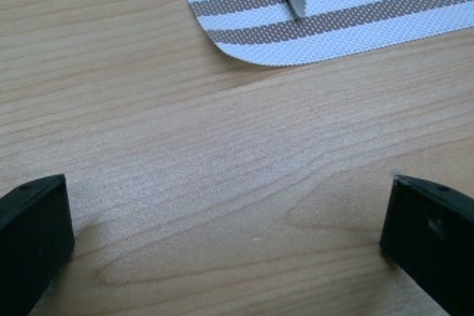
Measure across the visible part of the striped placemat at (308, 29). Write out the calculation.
True span: about 11.2 cm
Endpoints: (203, 29), (464, 29)
Span in the image = 464 - 203 = 261 px
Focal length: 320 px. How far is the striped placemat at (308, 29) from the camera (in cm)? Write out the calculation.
Distance from the camera = focal length * true span / span in the image = 320 * 11.2 / 261 = 13.7 cm
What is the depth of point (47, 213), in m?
0.073
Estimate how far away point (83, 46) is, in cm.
13.2
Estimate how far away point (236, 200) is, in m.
0.102
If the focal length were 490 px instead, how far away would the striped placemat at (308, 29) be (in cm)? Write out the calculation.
Distance from the camera = focal length * true span / span in the image = 490 * 11.2 / 261 = 21.0 cm
